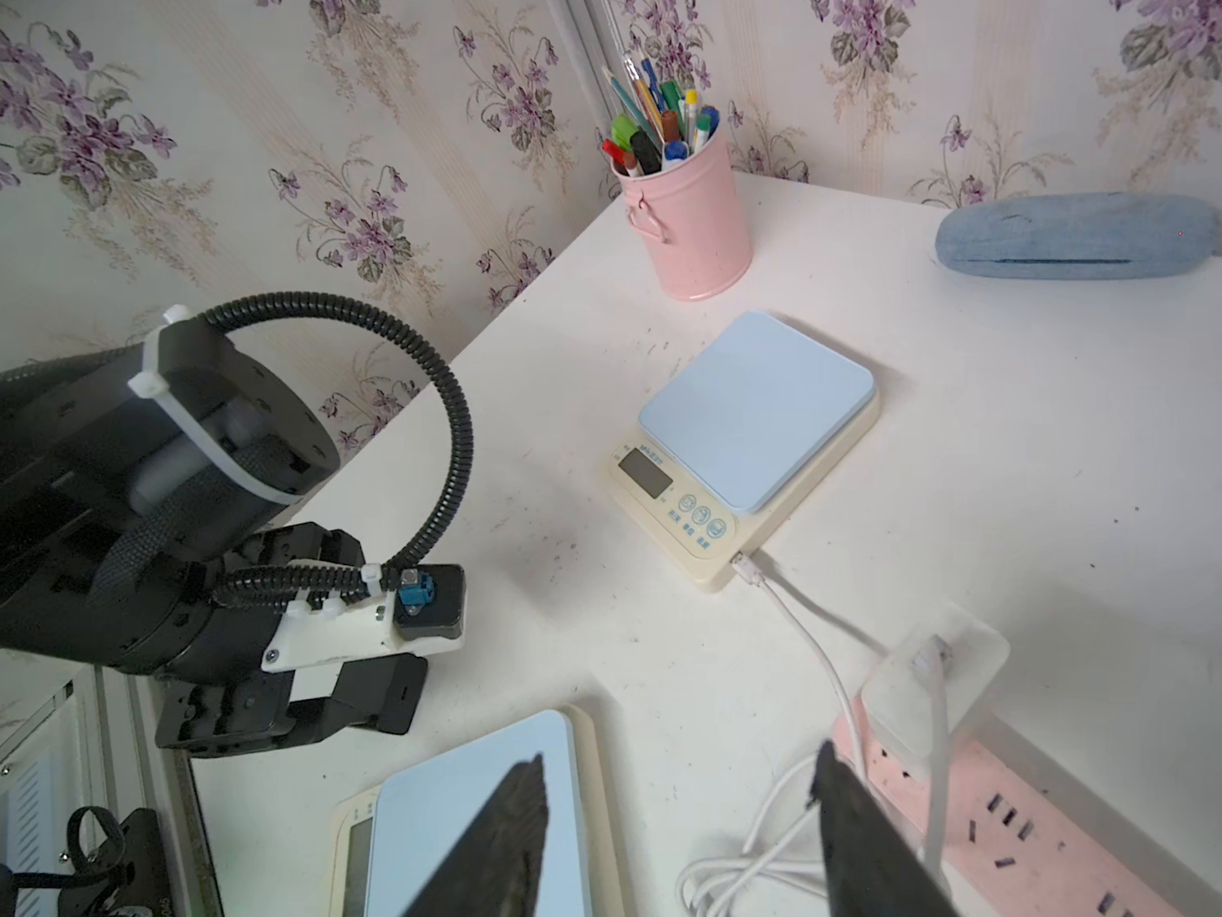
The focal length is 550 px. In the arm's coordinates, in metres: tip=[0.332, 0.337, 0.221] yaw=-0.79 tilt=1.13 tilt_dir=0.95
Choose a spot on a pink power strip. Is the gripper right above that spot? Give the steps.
Pink power strip: pixel (1054, 884)
Where the gripper would land: (825, 870)
Gap right in the image ≈ 0.088 m
Gap up in the image ≈ -0.006 m
Image right, in the arm's axes = (cos(yaw), sin(yaw)) = (cos(-0.79), sin(-0.79)) = (0.704, -0.710)
Image up, in the arm's axes = (-sin(yaw), cos(yaw)) = (0.710, 0.704)
Move = gap right × image right + gap up × image up = 0.088 × (0.704, -0.710) + (-0.006) × (0.710, 0.704) = (0.058, -0.067) m
New position = tip + move = (0.332, 0.337) + (0.058, -0.067) = (0.390, 0.270) m
Distance to move = √(0.058² + (-0.067)²) = 0.089 m
Lined up (within 0.02 m)? 0.089 ≥ 0.02, so no
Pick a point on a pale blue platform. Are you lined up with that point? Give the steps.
Pale blue platform: pixel (751, 410)
Where the gripper would land: (825, 870)
Gap right in the image ≈ -0.007 m
Gap up in the image ≈ 0.241 m
Image right, in the arm's axes = (cos(yaw), sin(yaw)) = (cos(-0.79), sin(-0.79)) = (0.704, -0.710)
Image up, in the arm's axes = (-sin(yaw), cos(yaw)) = (0.710, 0.704)
Move = gap right × image right + gap up × image up = -0.007 × (0.704, -0.710) + 0.241 × (0.710, 0.704) = (0.166, 0.175) m
New position = tip + move = (0.332, 0.337) + (0.166, 0.175) = (0.498, 0.512) m
Distance to move = √(0.166² + 0.175²) = 0.241 m
Lined up (within 0.02 m)? 0.241 ≥ 0.02, so no
